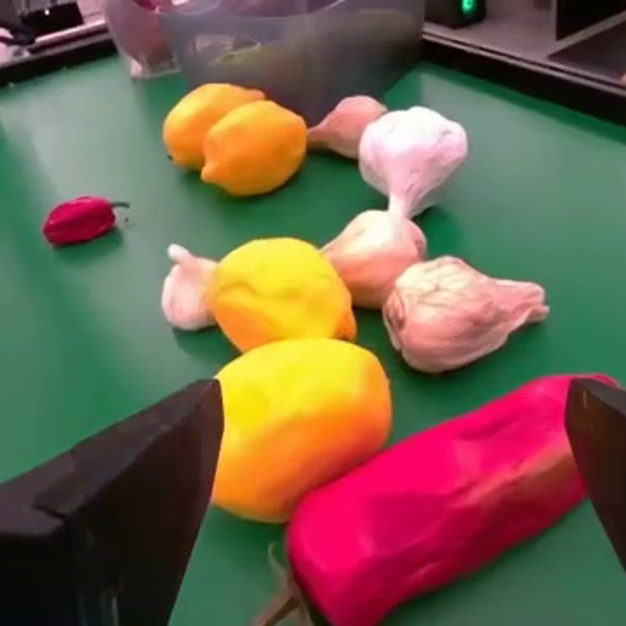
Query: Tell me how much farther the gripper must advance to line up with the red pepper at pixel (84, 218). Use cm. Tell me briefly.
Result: It's 23.0 cm.
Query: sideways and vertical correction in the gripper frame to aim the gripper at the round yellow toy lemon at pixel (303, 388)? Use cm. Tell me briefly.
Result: You'd move 2.1 cm to the left and 2.6 cm down.
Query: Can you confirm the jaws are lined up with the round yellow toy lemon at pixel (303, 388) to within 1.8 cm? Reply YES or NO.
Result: NO
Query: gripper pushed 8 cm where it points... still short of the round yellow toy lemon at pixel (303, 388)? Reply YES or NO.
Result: NO
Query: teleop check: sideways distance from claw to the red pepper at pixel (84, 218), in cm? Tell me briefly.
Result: 15.8 cm to the left or so.
